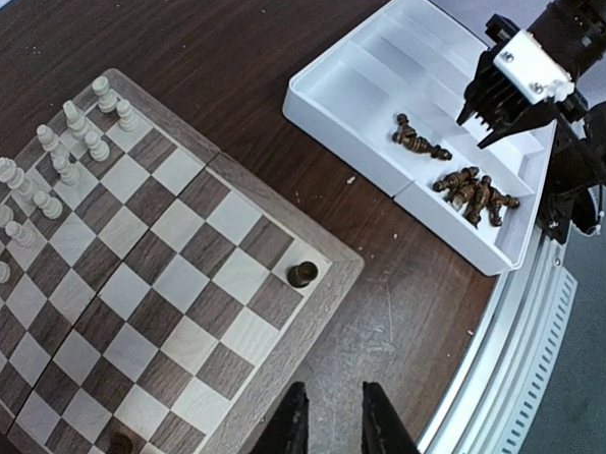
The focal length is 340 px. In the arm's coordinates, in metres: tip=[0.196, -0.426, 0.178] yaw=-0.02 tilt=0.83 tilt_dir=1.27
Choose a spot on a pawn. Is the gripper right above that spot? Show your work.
Pawn: at (98, 148)
Going straight down, the gripper lands at: (275, 366)
Gap right in the image: about -0.150 m
Gap up in the image: about 0.141 m
Image right, in the arm's axes = (cos(yaw), sin(yaw)) = (cos(-0.02), sin(-0.02)) = (1.000, -0.020)
Image up, in the arm's axes = (-sin(yaw), cos(yaw)) = (0.020, 1.000)
Move = gap right * image right + gap up * image up = -0.150 * (1.000, -0.020) + 0.141 * (0.020, 1.000) = (-0.147, 0.144) m
Target = tip + move = (0.196, -0.426) + (-0.147, 0.144) = (0.049, -0.282) m
Length of the move = sqrt((-0.147)^2 + 0.144^2) = 0.206 m
Lined up (within 0.02 m)? 0.206 >= 0.02, so no
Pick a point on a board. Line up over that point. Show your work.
Board: at (155, 326)
Going straight down, the gripper lands at: (275, 366)
Gap right in the image: about -0.084 m
Gap up in the image: about 0.020 m
Image right, in the arm's axes = (cos(yaw), sin(yaw)) = (cos(-0.02), sin(-0.02)) = (1.000, -0.020)
Image up, in the arm's axes = (-sin(yaw), cos(yaw)) = (0.020, 1.000)
Move = gap right * image right + gap up * image up = -0.084 * (1.000, -0.020) + 0.020 * (0.020, 1.000) = (-0.084, 0.022) m
Target = tip + move = (0.196, -0.426) + (-0.084, 0.022) = (0.112, -0.404) m
Length of the move = sqrt((-0.084)^2 + 0.022^2) = 0.087 m
Lined up to begin with (within 0.02 m)? 0.087 >= 0.02, so no
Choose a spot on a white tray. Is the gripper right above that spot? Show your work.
White tray: at (408, 61)
Going straight down, the gripper lands at: (275, 366)
Gap right in the image: about 0.137 m
Gap up in the image: about 0.332 m
Image right, in the arm's axes = (cos(yaw), sin(yaw)) = (cos(-0.02), sin(-0.02)) = (1.000, -0.020)
Image up, in the arm's axes = (-sin(yaw), cos(yaw)) = (0.020, 1.000)
Move = gap right * image right + gap up * image up = 0.137 * (1.000, -0.020) + 0.332 * (0.020, 1.000) = (0.144, 0.329) m
Target = tip + move = (0.196, -0.426) + (0.144, 0.329) = (0.340, -0.097) m
Length of the move = sqrt(0.144^2 + 0.329^2) = 0.359 m
Lined up (within 0.02 m)? 0.359 >= 0.02, so no
